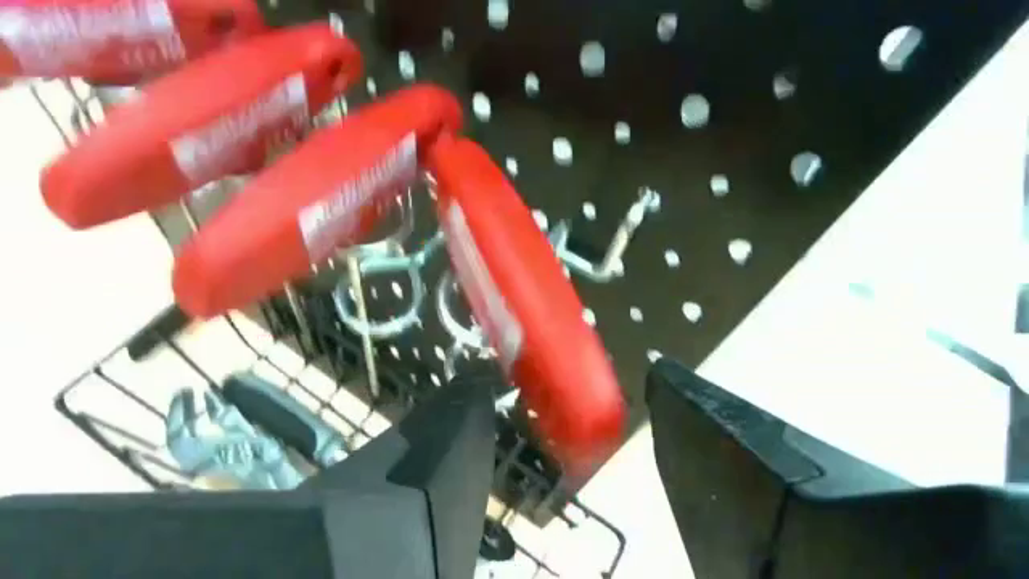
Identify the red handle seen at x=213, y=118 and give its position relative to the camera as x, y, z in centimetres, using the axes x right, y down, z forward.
(-7.1, -3.9, 11.6)
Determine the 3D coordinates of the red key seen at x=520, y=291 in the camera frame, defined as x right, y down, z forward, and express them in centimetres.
(-0.1, 0.0, 9.6)
